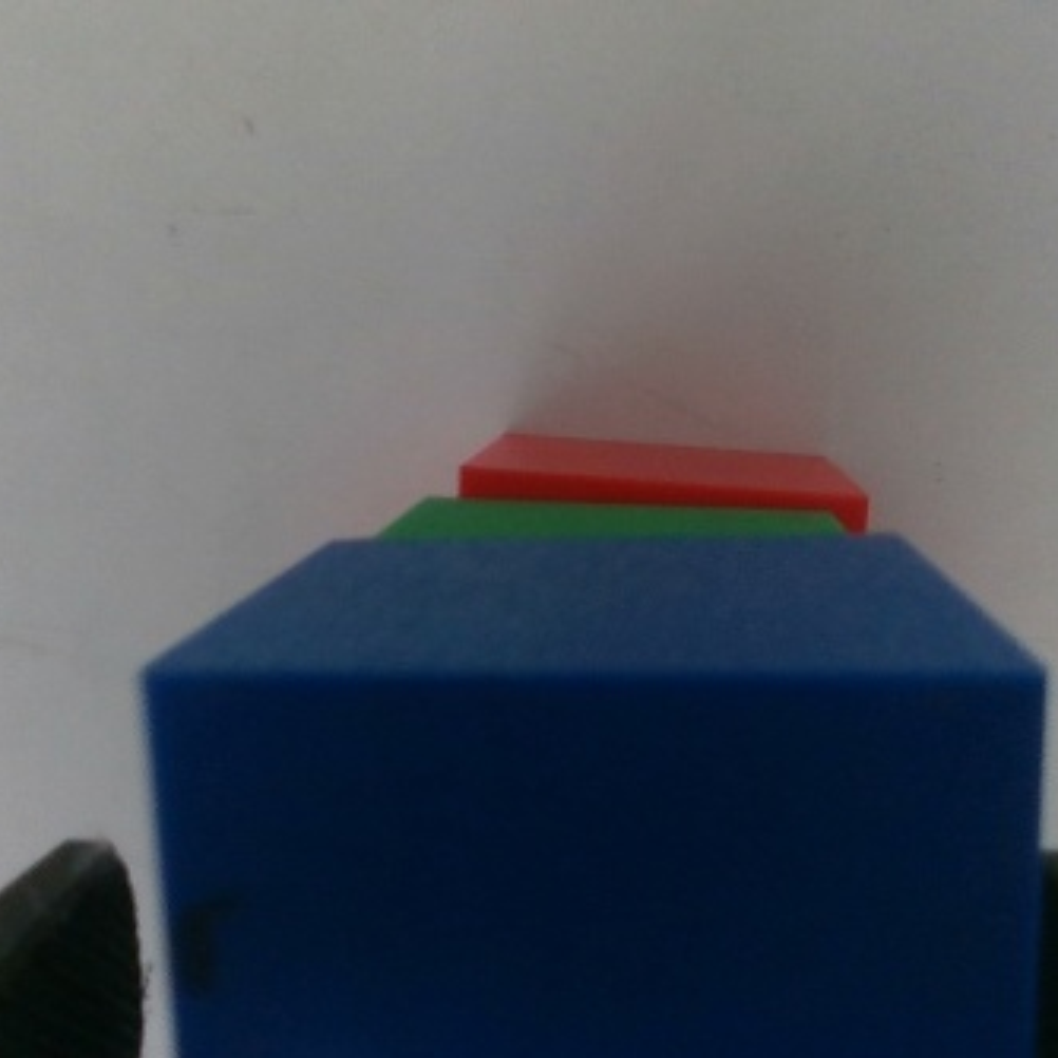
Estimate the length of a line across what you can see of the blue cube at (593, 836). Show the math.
Real span: about 6.3 cm
Edge pixels: (159, 836), (1037, 836)
Apparent span = 1037 - 159 = 878 px
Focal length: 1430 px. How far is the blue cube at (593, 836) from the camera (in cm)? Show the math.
Distance from the camera = focal length * real span / apparent span = 1430 * 6.3 / 878 = 10.3 cm
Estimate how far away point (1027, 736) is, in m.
0.10
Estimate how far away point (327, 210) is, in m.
0.23
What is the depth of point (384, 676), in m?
0.10
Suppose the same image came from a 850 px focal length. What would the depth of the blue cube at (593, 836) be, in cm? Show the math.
Distance from the camera = focal length * real span / apparent span = 850 * 6.3 / 878 = 6.1 cm
